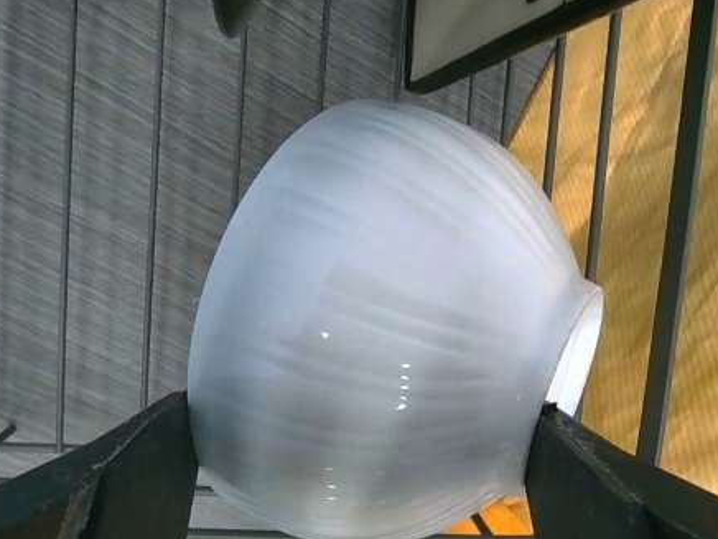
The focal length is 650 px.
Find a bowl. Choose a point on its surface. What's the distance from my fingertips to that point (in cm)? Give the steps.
Where the fingertips would meet: pixel (362, 411), depth ~ 14.9 cm
Bowl: pixel (372, 368), depth ~ 12.0 cm
Ahead = object depth - fingertip depth = 12.0 - 14.9 = -2.9 cm
Right of the fingertips ~ 0.2 cm
Down from the fingertips ~ -1.2 cm
Straight-line distance = sqrt(ahead**2 + right**2 + down**2) = sqrt((-2.9)**2 + 0.2**2 + (-1.2)**2) = 3.1 cm
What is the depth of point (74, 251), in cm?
25.9
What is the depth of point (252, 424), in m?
0.123
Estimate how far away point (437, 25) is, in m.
0.232
